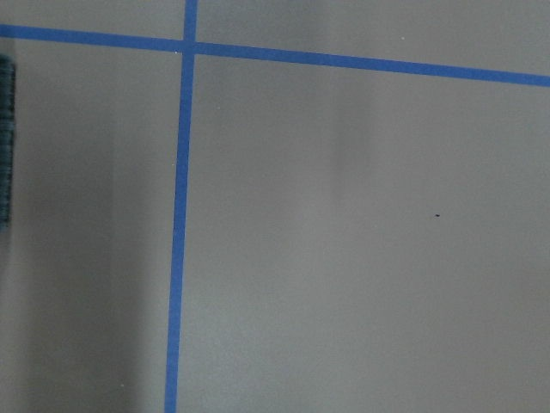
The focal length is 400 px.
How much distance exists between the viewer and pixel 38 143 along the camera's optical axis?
0.323m

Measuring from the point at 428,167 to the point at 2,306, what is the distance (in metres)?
0.382

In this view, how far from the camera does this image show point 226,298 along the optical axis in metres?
0.344

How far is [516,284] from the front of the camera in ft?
1.230

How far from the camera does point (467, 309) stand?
1.213 ft

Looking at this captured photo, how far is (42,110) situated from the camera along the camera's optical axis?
322mm

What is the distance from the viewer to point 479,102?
1.198ft

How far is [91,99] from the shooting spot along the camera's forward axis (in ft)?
1.071

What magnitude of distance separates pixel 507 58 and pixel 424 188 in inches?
5.68

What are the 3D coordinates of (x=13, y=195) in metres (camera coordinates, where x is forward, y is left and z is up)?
(0.322, 0.213, 0.008)

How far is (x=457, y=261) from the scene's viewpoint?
0.367 metres

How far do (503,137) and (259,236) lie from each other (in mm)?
244

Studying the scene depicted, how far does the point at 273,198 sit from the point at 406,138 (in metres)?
0.132

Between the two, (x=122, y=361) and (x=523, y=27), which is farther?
(x=523, y=27)

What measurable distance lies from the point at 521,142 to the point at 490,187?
0.171 ft

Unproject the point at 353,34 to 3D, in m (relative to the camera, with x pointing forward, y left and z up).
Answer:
(0.350, -0.068, 0.150)

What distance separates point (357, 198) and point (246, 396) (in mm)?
199

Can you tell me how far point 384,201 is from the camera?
358mm

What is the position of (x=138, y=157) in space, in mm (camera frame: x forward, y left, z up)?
(332, 115, 40)

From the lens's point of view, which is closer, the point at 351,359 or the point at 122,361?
the point at 122,361

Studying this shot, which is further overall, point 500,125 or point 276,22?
point 500,125
